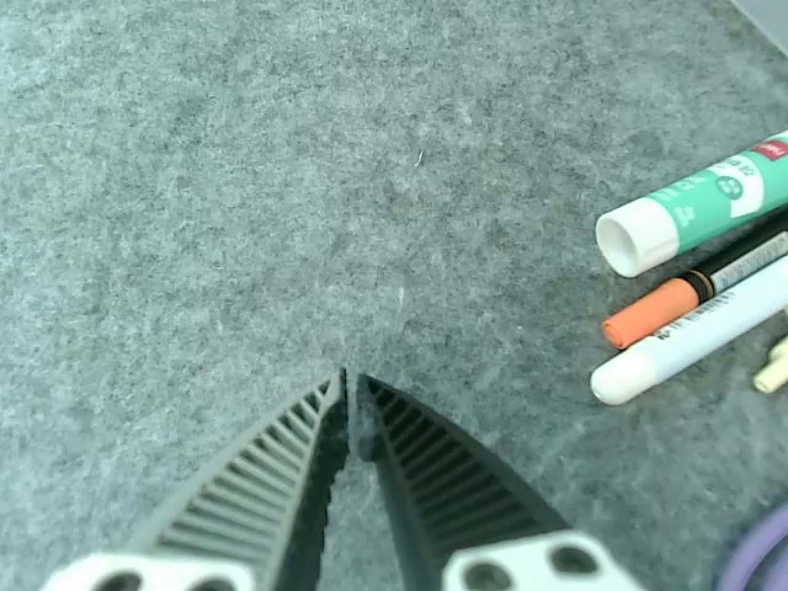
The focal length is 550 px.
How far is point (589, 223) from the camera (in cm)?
16.9
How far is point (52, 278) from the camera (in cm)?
16.3
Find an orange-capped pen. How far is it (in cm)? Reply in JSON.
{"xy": [690, 292], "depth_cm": 15.4}
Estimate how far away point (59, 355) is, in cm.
15.7
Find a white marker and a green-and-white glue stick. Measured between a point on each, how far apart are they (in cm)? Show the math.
White marker: at (690, 349), depth ~ 14.8 cm
Green-and-white glue stick: at (702, 203), depth ~ 15.3 cm
Difference across the image ~ 4.0 cm
Depth difference = 15.3 - 14.8 = 0.5 cm
Straight-line distance = sqrt(difference across the image**2 + depth difference**2) = sqrt(4.0**2 + 0.5**2) = 4.0 cm
